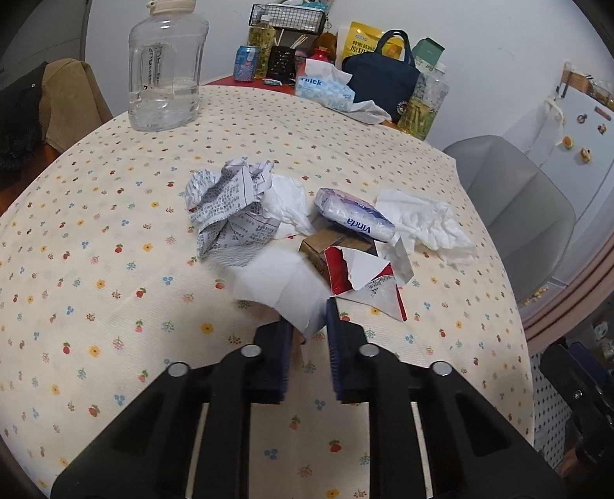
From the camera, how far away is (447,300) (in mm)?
195

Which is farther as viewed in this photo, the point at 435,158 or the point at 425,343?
the point at 435,158

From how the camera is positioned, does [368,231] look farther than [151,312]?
Yes

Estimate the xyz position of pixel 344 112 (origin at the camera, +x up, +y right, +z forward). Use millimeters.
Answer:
(325, 90, 503)

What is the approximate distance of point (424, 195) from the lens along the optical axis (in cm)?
32.2

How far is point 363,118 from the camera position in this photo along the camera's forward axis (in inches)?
20.23

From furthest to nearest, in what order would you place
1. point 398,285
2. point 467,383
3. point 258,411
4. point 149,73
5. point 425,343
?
point 149,73
point 398,285
point 425,343
point 258,411
point 467,383

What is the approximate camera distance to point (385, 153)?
15.04 inches

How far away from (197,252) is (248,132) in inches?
9.26

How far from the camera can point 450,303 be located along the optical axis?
7.62 inches

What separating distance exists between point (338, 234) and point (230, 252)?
77 millimetres

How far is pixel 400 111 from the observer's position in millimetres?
557

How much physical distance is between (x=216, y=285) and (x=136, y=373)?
80 mm

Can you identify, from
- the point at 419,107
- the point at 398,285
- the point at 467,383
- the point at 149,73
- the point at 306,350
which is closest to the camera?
the point at 467,383

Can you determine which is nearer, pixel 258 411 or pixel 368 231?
pixel 258 411

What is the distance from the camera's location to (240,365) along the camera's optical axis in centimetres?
6.8

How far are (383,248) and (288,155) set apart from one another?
17.2 cm

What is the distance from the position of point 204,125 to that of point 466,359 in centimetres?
42.6

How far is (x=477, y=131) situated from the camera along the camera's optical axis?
0.81 metres

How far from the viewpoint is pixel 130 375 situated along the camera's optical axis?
9.5 centimetres

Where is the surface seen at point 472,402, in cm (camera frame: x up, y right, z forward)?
(-4.4, 4.7, 4.6)

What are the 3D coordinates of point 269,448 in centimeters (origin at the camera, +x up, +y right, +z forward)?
(-10.5, -2.0, 9.3)

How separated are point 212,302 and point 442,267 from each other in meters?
0.22
